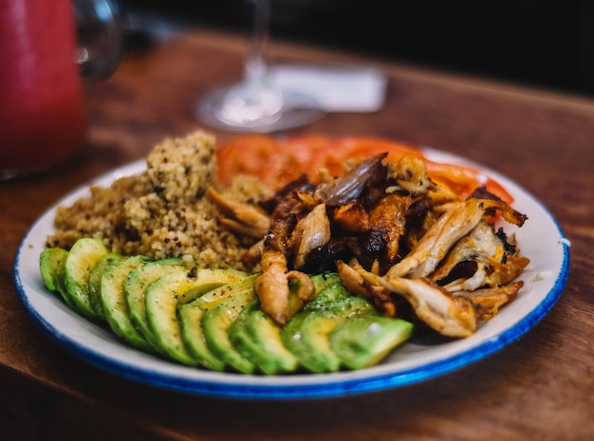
Q1. Report the depth value at the plate @ (x=333, y=384). [cm] Tell me briefly.
A1. 41.3 centimetres from the camera.

Q2. Report the point-to-point distance between the cooked quinoa pile @ (x=162, y=209) and the grilled chicken piece @ (x=450, y=235). [cm] Tell me briefly.
A2. I'd say 15.0 centimetres.

Q3. how long the plate @ (x=333, y=384) is (cm)? Tell me briefly.
A3. around 22.1 centimetres

